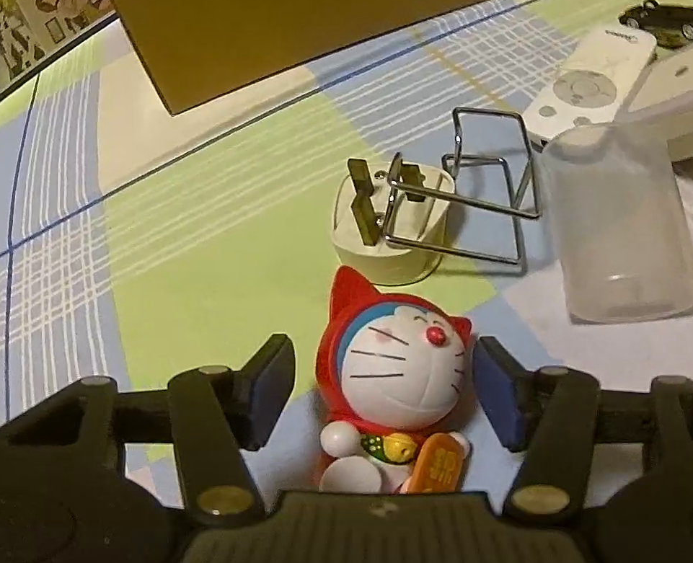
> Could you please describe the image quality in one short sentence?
The picture is a little soft and grainy, but the main objects are still easy to make out.
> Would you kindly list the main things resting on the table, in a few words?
Cat-like figurine, plug adapter, metal wire stand, translucent cup, white remote, brown box, toy car
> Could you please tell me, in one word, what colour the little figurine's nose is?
Red
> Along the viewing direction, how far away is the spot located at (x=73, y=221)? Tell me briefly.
It's 28.2 cm away.
